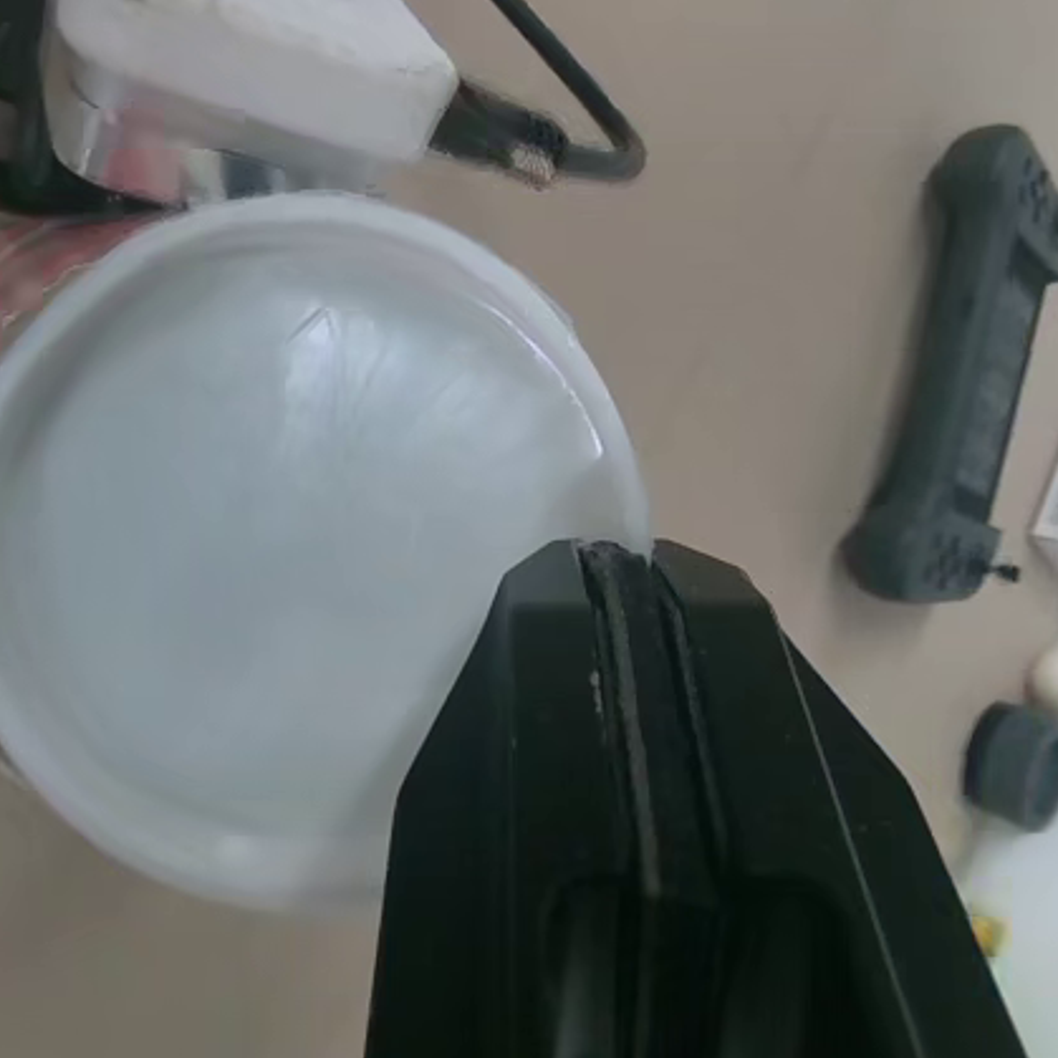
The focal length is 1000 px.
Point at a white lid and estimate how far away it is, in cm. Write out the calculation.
Location: (256, 473)
Edges: (51, 800), (483, 251)
Apparent span = √((483 − 51)² + (800 − 251)²) = 699 px
Actual span ≈ 6.4 cm
Distance from the camera = focal length × actual span ÷ apparent span = 1000 × 6.4 ÷ 699 = 9.2 cm
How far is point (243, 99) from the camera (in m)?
0.112
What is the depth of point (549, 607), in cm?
7.6
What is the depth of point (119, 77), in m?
0.106
